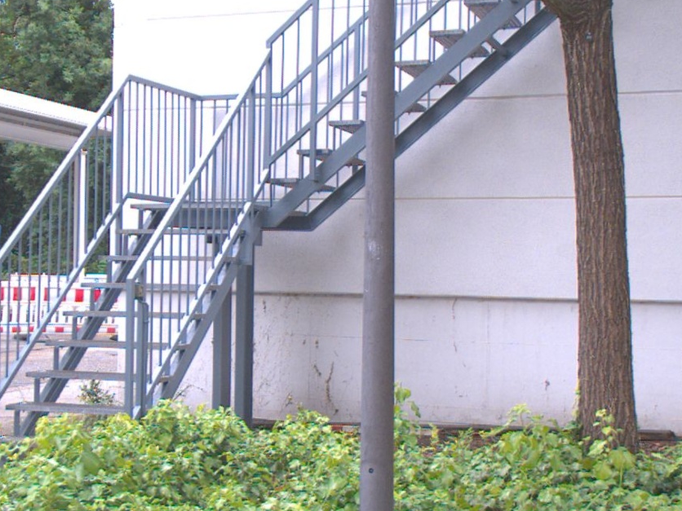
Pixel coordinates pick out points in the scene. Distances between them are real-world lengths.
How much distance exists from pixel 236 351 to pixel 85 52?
3028 centimetres

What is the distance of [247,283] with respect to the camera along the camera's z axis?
10.4m

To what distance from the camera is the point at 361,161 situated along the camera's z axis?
10580mm

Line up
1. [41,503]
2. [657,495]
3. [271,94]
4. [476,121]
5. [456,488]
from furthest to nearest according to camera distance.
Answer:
[476,121] > [271,94] > [456,488] > [657,495] > [41,503]

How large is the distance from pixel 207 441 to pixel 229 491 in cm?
105

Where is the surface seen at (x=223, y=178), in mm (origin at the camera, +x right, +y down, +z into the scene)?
(-1012, -625, 11281)

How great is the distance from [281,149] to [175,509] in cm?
619

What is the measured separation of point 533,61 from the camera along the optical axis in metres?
10.4

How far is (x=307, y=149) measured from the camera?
11.0m

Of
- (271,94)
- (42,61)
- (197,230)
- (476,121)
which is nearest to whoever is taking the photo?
(271,94)

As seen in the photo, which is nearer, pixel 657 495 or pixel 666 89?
pixel 657 495

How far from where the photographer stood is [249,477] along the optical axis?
6096mm

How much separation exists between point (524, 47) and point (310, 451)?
4.54 meters

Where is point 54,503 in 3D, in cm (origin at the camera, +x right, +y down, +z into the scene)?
(-101, 83, 455)

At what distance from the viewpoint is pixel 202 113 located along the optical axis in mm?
11270

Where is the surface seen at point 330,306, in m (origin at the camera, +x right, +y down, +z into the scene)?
(-0.09, 0.41, 11.03)

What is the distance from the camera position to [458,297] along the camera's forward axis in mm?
10638

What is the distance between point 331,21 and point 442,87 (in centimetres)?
111

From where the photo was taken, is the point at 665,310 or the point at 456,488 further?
the point at 665,310

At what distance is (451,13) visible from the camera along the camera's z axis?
10.6 meters

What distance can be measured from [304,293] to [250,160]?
1172 mm

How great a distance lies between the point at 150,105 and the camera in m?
11.5

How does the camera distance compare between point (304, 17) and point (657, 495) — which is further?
point (304, 17)
